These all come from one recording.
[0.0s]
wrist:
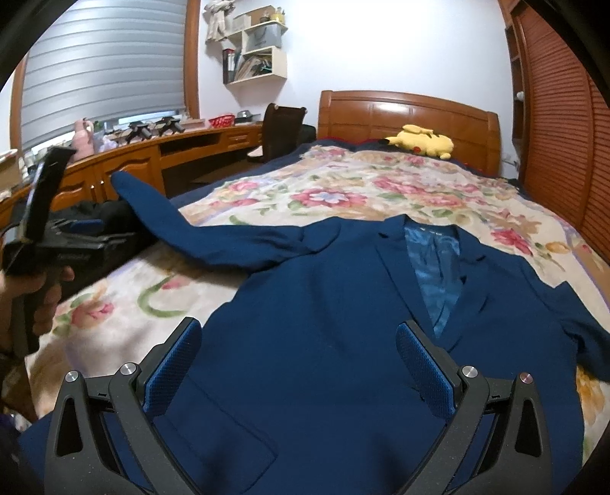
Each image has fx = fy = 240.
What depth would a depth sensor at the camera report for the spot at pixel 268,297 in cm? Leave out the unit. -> 27.0
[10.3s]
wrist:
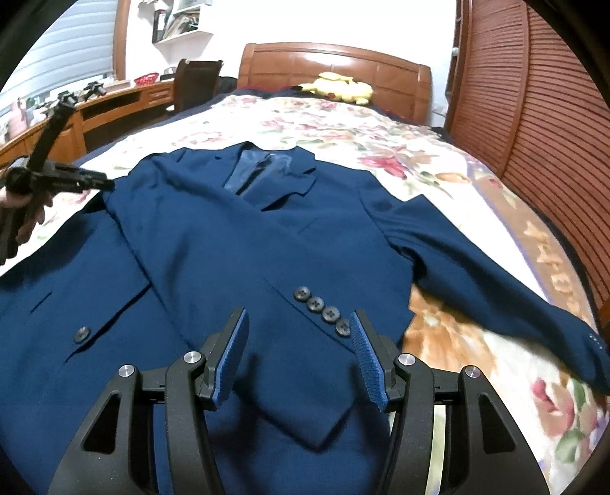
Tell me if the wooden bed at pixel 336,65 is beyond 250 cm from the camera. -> No.
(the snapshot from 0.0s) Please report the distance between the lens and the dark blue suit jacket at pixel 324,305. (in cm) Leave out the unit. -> 25.5
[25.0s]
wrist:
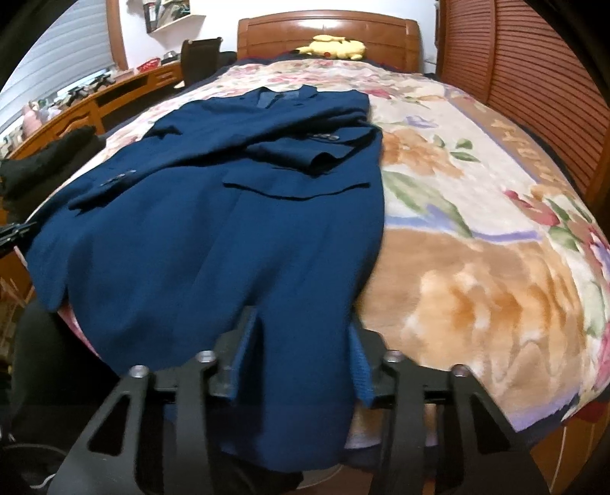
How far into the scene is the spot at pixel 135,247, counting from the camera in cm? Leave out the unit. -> 13.6
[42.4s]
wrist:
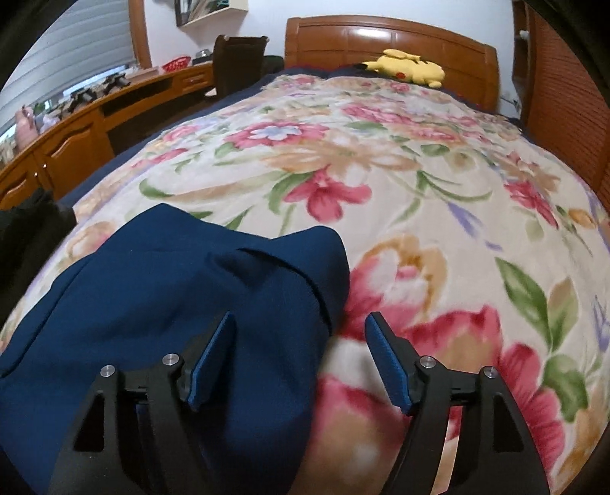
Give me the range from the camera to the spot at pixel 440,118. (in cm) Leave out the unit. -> 61.7
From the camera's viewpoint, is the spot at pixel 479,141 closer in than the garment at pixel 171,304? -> No.
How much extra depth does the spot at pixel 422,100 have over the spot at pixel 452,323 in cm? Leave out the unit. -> 64.6
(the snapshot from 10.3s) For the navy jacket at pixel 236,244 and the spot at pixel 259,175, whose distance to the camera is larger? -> spot at pixel 259,175
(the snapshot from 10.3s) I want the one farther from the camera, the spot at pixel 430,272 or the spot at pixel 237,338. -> spot at pixel 430,272
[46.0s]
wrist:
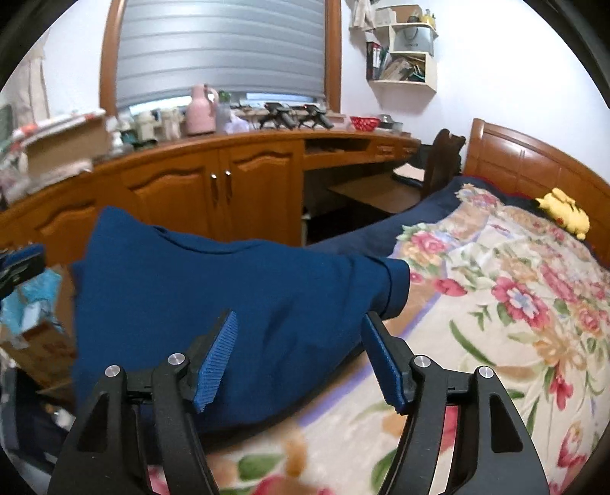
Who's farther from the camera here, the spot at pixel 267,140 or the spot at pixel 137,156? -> spot at pixel 267,140
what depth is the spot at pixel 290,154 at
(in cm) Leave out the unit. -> 91.7
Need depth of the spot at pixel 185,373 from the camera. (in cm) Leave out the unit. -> 6.8
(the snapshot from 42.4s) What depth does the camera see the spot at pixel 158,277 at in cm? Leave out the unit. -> 14.4
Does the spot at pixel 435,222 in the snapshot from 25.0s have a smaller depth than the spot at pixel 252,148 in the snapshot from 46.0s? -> Yes.
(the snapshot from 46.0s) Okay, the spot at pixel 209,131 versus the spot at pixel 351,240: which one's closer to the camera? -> spot at pixel 351,240
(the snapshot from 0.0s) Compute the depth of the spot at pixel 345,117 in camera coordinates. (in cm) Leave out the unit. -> 157.5
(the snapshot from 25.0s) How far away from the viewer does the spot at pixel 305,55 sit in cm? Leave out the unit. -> 120.5
